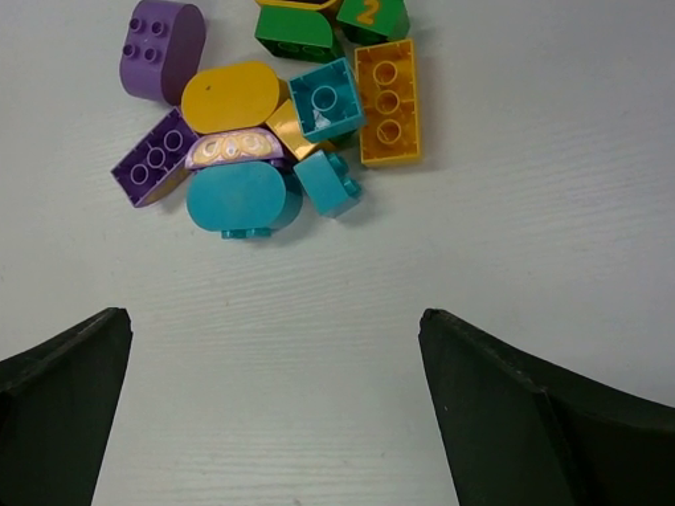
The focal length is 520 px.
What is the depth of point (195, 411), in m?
0.34
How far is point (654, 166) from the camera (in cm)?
25.2
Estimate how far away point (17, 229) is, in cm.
39.7
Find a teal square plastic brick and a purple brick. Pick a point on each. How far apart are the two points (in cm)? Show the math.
Teal square plastic brick: pixel (324, 93), depth ≈ 26.1 cm
Purple brick: pixel (166, 31), depth ≈ 30.8 cm
Difference across the image ≈ 10.3 cm
Depth difference = 30.8 - 26.1 = 4.7 cm
Total distance = √(difference across the image² + depth difference²) = √(10.3² + 4.7²) = 11.3 cm
